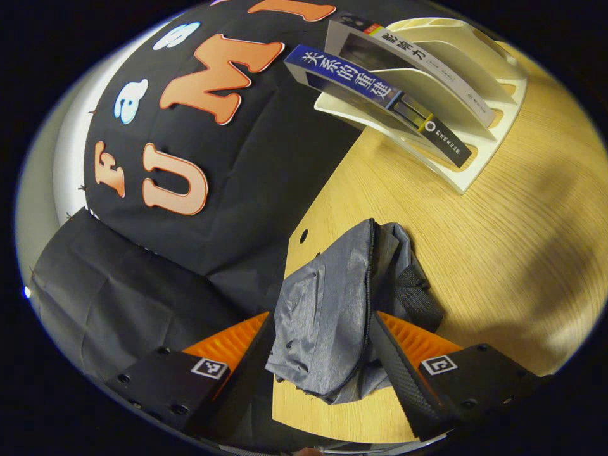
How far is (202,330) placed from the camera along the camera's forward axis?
0.708 meters

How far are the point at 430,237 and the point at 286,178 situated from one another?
0.559 meters

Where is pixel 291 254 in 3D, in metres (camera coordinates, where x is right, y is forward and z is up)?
(-0.047, 0.723, -0.110)

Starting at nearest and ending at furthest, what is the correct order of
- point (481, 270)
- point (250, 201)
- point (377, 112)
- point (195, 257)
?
point (481, 270) < point (377, 112) < point (250, 201) < point (195, 257)

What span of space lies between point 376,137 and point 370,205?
25.5 cm

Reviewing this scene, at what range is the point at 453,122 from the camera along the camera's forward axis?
6.73 inches

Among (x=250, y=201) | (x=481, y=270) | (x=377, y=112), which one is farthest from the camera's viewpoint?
(x=250, y=201)

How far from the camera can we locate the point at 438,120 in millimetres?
151

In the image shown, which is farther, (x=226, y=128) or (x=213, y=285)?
(x=213, y=285)

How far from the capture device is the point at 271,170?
0.653m

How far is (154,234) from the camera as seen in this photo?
0.819 m

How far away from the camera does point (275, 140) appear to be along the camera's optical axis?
22.98 inches

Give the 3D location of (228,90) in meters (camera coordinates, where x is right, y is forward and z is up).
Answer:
(-0.237, 0.449, 0.473)

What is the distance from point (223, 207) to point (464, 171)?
759 mm

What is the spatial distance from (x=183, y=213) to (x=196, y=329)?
0.577 m

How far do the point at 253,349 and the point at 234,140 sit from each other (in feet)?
2.122

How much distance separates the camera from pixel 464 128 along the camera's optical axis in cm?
16.2

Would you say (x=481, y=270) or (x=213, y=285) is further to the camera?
(x=213, y=285)

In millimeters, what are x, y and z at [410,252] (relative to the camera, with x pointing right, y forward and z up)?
(118, 203, -31)

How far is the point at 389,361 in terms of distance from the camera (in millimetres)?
85

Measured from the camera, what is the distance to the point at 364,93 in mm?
148

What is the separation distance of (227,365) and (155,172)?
848 mm

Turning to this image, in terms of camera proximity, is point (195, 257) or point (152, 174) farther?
point (195, 257)
